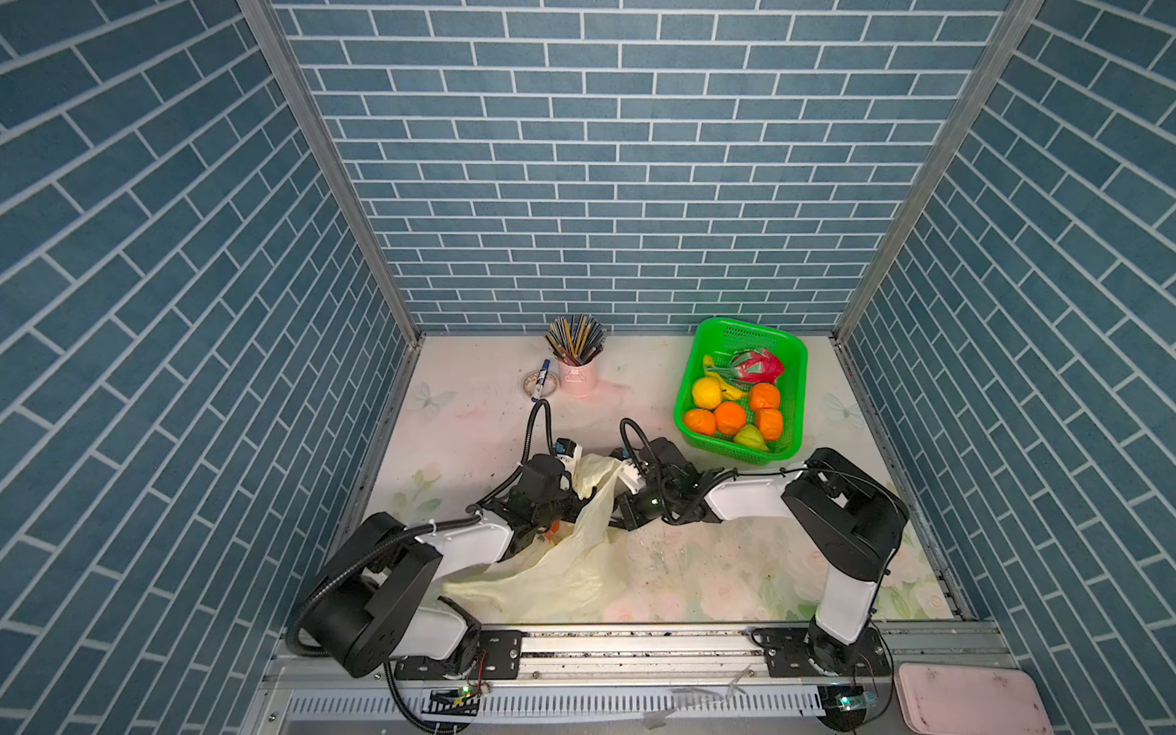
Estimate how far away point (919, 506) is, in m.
0.976
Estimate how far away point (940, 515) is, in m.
0.916
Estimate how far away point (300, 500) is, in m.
0.818
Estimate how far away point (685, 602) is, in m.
0.813
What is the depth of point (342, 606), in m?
0.436
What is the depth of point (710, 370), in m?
1.091
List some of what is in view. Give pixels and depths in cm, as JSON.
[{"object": "red dragon fruit", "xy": [753, 365], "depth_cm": 106.5}, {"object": "bundle of coloured pencils", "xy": [577, 340], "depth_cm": 105.6}]
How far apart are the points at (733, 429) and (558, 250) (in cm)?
57.8
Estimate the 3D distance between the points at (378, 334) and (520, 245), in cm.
41.8
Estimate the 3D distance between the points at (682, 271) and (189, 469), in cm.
97.9
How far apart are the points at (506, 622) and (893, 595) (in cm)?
69.8
